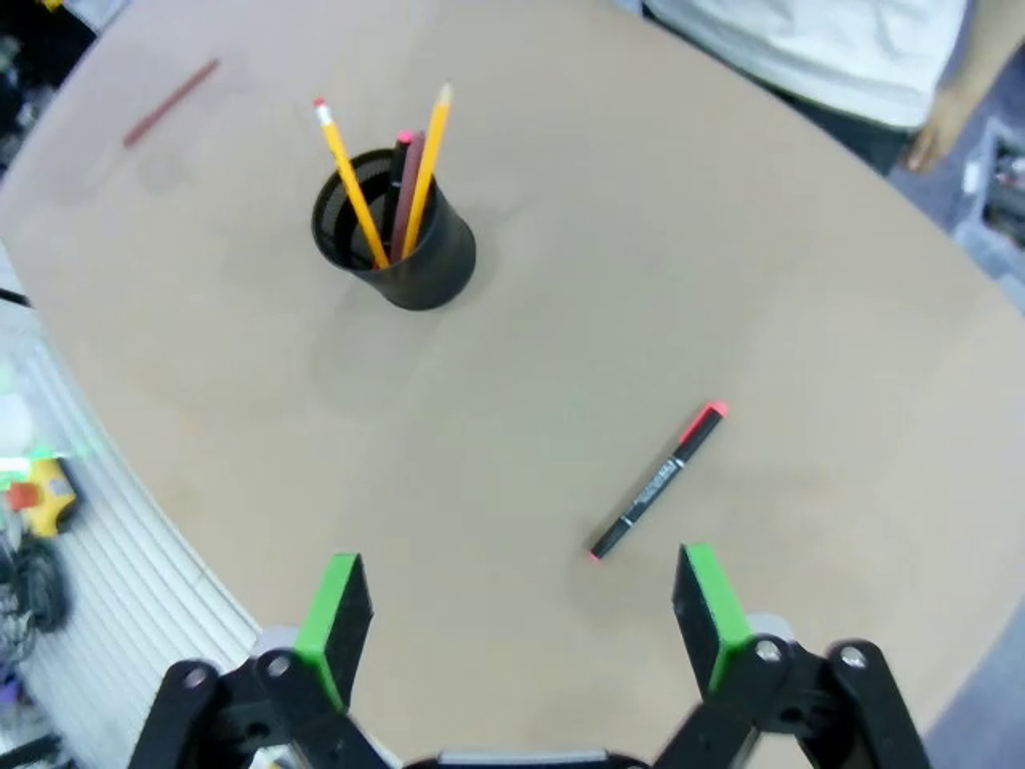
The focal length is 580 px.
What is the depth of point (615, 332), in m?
0.400
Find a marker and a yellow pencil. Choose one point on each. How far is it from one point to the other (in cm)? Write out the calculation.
Marker: pixel (713, 412), depth ~ 37.5 cm
Yellow pencil: pixel (332, 135), depth ~ 31.7 cm
Gap in the image plane ~ 29.7 cm
Depth gap = 37.5 - 31.7 = 5.8 cm
Distance = sqrt(gap in the image plane**2 + depth gap**2) = sqrt(29.7**2 + 5.8**2) = 30.3 cm
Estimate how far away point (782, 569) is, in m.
0.365
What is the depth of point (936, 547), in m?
0.344
